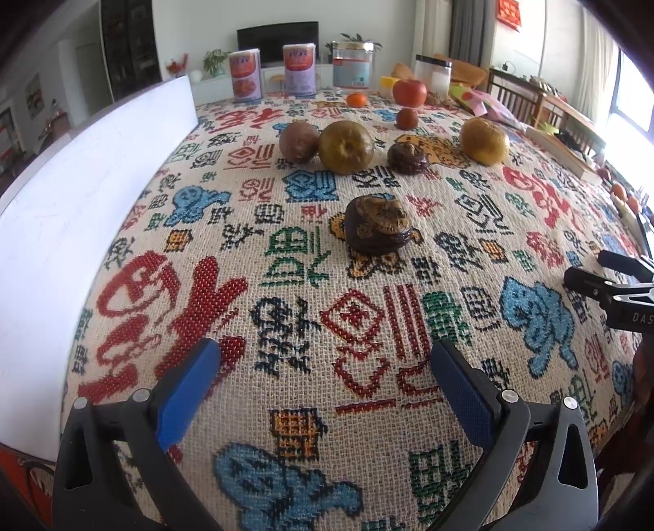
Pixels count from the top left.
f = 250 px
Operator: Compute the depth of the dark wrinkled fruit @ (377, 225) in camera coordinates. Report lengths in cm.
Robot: 13.7 centimeters, roughly.
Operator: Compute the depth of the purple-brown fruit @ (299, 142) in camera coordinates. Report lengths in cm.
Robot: 19.6 centimeters, roughly.
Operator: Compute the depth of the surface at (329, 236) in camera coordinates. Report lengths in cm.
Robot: 16.2 centimeters, roughly.
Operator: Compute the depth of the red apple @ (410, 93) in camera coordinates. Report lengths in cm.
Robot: 37.5 centimeters, roughly.
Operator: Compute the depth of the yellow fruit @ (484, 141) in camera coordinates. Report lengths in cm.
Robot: 21.8 centimeters, roughly.
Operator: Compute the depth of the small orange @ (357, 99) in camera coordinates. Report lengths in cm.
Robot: 35.7 centimeters, roughly.
